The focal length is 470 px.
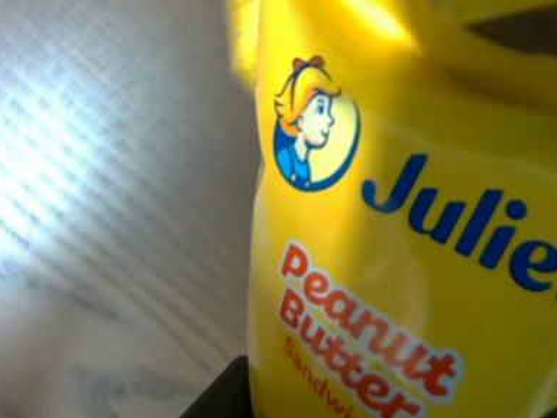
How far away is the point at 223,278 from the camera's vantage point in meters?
0.183

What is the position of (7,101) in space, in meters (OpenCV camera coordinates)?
(-0.086, -0.034, 0.157)

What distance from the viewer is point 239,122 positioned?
162 millimetres

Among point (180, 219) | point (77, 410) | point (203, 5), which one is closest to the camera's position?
point (203, 5)

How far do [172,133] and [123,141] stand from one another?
1.6 cm

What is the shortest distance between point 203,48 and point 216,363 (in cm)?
12.4

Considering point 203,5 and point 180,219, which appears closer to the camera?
point 203,5

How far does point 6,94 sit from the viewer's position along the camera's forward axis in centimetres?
15.7

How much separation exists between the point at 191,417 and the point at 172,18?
12.3 cm

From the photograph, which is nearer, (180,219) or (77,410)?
(180,219)

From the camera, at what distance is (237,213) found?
0.174 m

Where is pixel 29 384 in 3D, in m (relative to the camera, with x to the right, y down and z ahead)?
(-0.099, 0.071, 0.197)

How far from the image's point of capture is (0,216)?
17.1 centimetres

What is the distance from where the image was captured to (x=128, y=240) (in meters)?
0.176

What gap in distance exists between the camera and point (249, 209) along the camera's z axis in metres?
0.174

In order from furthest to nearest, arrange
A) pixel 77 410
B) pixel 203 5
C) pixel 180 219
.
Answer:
pixel 77 410, pixel 180 219, pixel 203 5

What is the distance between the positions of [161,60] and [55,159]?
5.0 centimetres

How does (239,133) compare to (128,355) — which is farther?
(128,355)

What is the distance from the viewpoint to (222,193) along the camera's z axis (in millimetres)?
171

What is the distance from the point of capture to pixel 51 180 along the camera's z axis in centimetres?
16.7

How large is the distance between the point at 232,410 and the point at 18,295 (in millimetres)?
142

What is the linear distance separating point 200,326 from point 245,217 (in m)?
0.050

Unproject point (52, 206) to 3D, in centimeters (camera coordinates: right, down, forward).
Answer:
(-7.8, -0.1, 17.0)
